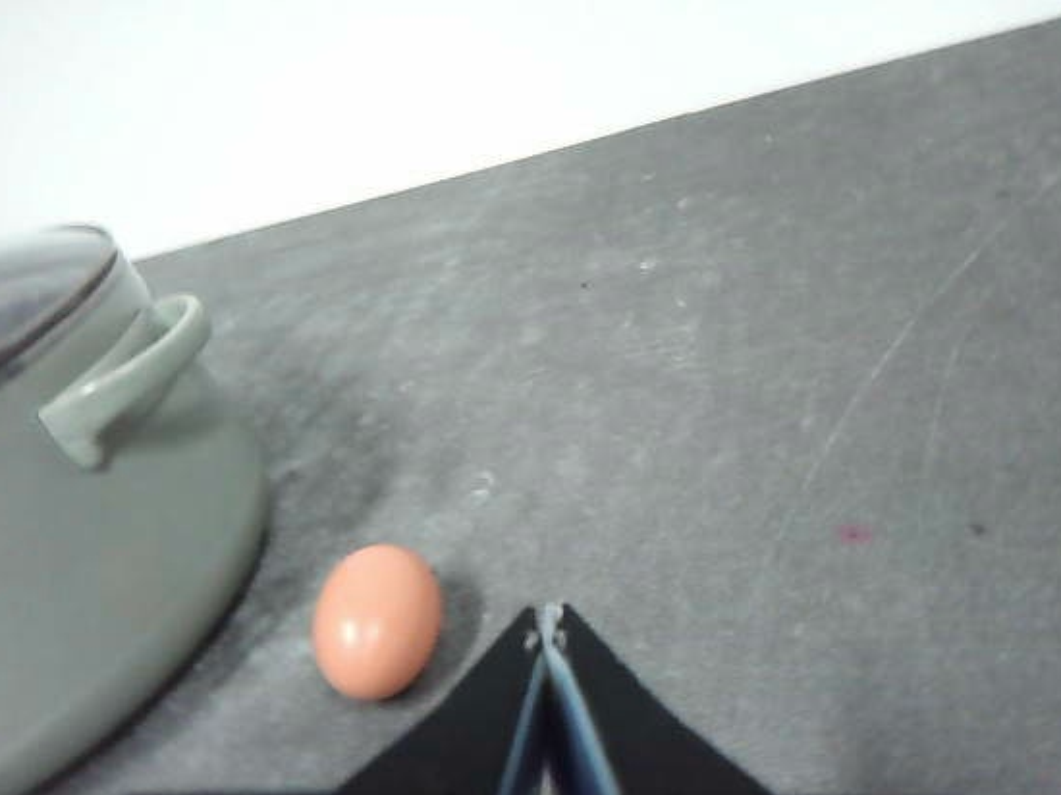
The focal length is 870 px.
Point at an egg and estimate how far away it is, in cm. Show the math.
Position in the image: (375, 620)
Edges: (361, 700), (392, 545)
Size in the image = sqrt((392 - 361)**2 + (700 - 545)**2) = 158 px
Physical size ~ 5.5 cm
Depth = focal length * physical size / size in the image = 870 * 5.5 / 158 = 30.3 cm
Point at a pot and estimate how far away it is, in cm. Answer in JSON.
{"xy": [51, 579], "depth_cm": 27.9}
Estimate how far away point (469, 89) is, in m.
0.733
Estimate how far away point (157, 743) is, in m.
0.318
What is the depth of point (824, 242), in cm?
46.4
